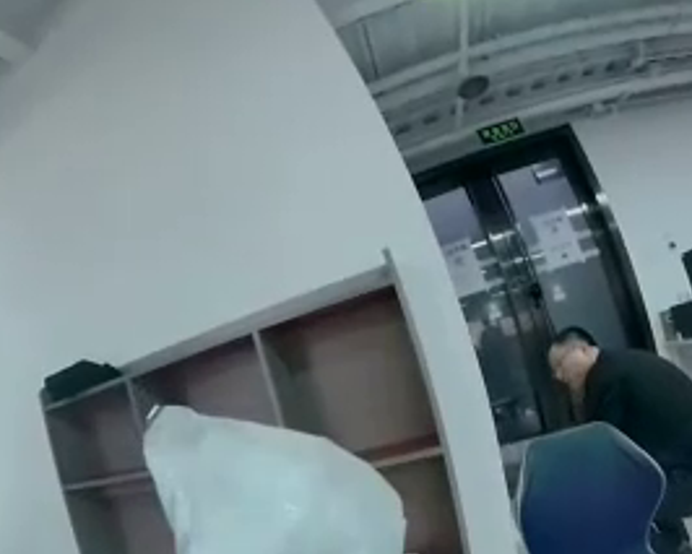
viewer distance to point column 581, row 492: 1025mm
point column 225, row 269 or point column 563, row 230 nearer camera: point column 225, row 269
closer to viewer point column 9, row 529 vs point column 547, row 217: point column 9, row 529
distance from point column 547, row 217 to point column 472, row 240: 700mm
